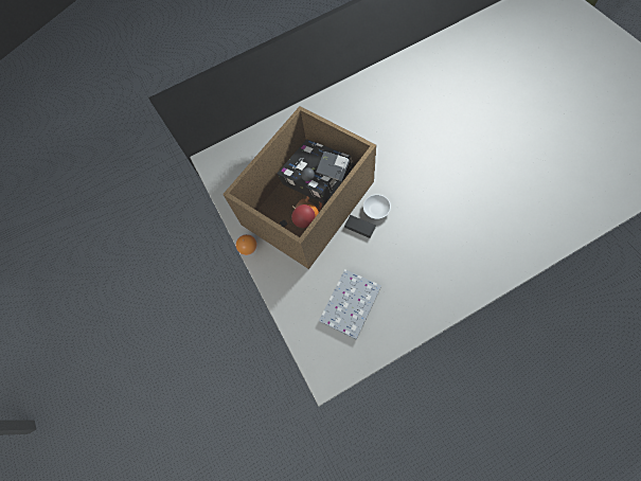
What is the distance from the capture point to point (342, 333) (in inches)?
50.59

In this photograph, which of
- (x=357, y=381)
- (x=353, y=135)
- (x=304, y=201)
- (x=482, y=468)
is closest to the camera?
(x=357, y=381)

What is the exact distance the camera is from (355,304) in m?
1.300

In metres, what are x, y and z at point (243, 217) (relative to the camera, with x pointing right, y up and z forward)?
(-0.254, 0.075, 1.352)

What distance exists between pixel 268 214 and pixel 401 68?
826 mm

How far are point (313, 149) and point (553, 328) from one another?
5.064ft

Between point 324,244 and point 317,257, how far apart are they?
54 millimetres

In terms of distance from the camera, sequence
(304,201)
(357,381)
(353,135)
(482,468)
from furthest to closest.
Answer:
(482,468) > (304,201) > (353,135) > (357,381)

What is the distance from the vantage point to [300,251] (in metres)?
1.253

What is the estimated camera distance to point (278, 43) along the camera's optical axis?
1386 millimetres

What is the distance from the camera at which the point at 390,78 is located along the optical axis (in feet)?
5.490

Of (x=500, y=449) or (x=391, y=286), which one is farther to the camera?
(x=500, y=449)

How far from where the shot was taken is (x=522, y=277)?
4.298 feet

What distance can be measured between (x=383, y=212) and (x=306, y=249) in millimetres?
341

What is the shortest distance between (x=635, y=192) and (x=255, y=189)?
1263 millimetres

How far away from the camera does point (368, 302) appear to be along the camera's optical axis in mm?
1300

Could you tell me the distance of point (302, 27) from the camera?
139.0 cm

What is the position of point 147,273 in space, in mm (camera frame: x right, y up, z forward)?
(-996, -192, 2368)

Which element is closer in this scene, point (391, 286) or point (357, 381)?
point (357, 381)

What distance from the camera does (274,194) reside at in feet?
4.924

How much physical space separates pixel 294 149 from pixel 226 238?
3.580 feet

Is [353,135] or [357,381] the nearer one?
[357,381]

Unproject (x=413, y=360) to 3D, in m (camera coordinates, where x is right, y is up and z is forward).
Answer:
(0.462, -0.597, 2.062)
